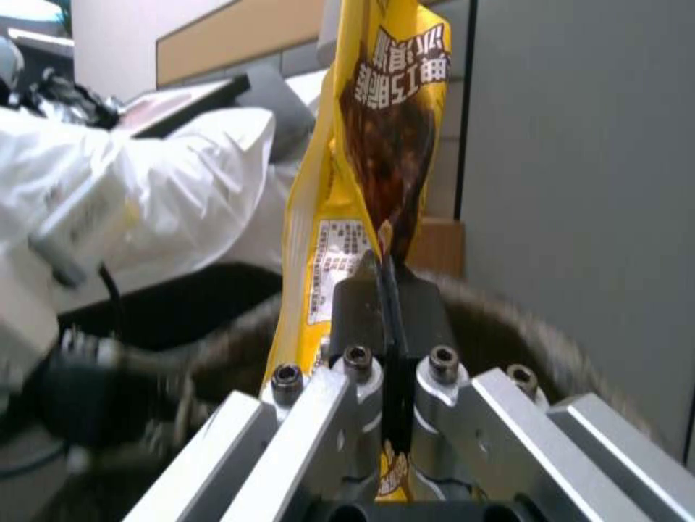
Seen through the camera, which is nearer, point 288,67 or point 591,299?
point 591,299

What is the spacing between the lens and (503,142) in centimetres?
95.7

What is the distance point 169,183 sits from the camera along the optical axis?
71.9cm

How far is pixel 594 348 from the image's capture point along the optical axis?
86.3cm

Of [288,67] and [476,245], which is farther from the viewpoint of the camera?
[288,67]

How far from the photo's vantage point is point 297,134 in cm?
104.8

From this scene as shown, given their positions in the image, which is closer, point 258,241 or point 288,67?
point 258,241

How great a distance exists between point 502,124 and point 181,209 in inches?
32.64

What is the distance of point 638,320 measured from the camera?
31.40 inches

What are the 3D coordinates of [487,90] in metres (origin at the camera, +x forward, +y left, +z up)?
(0.974, -0.392, 0.361)

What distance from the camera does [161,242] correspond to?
0.723 metres

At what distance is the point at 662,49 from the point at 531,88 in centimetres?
25.1

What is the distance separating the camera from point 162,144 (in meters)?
0.728

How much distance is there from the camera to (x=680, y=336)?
2.466 ft

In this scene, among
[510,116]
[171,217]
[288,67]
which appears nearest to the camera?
[171,217]

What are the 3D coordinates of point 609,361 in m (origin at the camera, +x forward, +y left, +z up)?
(0.845, -0.640, -0.179)

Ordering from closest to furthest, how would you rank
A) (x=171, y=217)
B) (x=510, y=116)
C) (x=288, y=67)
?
(x=171, y=217), (x=510, y=116), (x=288, y=67)

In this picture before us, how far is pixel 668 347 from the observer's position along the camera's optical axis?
0.768 metres

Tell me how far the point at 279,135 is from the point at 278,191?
0.414 ft

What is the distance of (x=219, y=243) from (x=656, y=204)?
0.966 meters

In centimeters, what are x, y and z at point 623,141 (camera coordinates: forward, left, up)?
(78.0, -62.3, 20.7)

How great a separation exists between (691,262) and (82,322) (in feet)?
4.060

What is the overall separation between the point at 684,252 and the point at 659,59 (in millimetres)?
309
